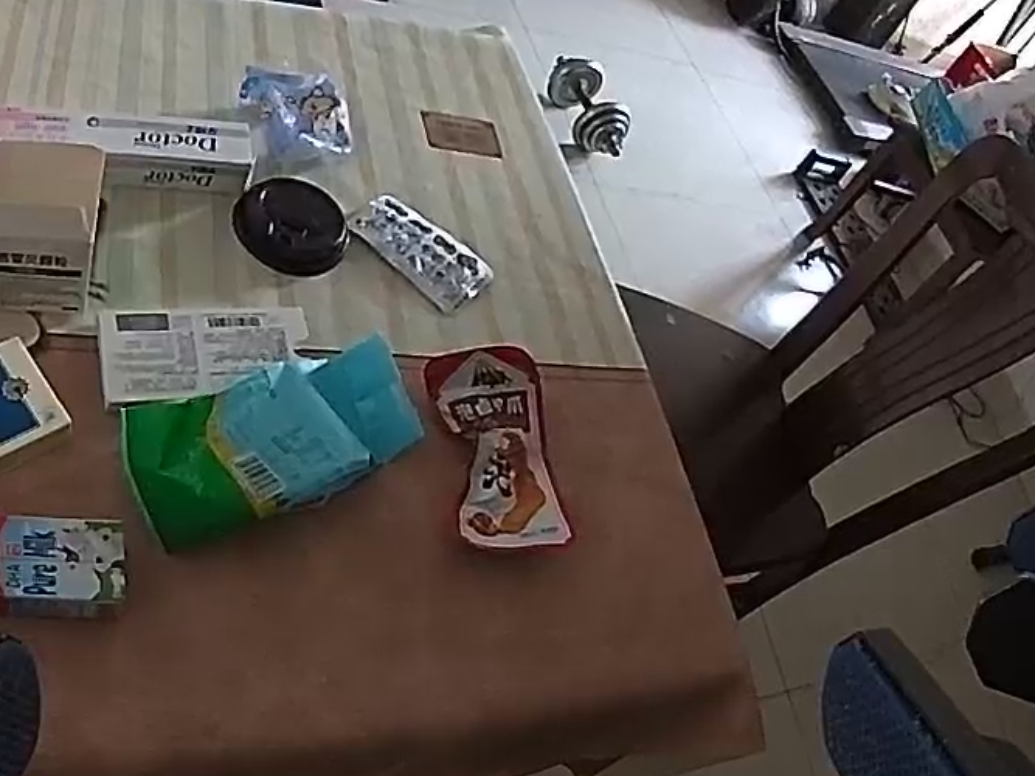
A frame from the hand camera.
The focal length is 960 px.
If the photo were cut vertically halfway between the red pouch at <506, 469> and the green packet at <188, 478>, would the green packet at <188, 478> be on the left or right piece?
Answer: left
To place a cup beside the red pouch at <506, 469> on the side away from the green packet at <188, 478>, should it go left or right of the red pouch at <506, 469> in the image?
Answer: right
